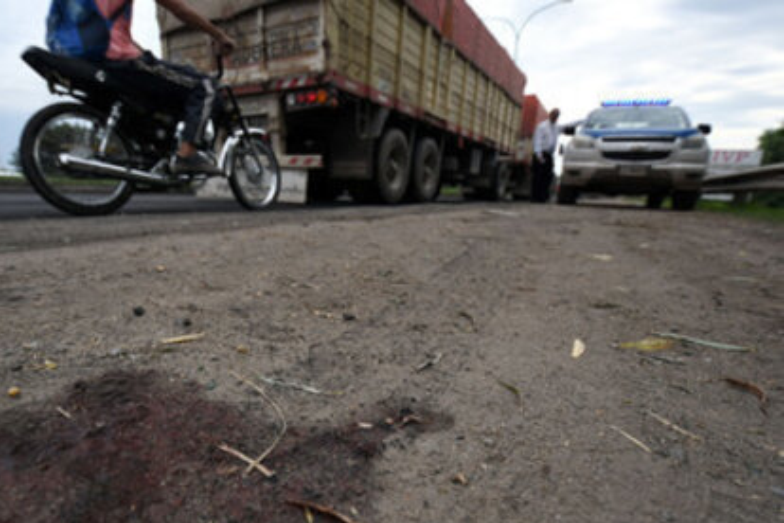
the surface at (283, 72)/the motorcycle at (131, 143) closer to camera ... motorcycle at (131, 143)
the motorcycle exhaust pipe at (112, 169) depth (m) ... 3.63
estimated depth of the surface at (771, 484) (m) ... 1.21
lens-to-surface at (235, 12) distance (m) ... 5.53
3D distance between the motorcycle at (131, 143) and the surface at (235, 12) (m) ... 2.41
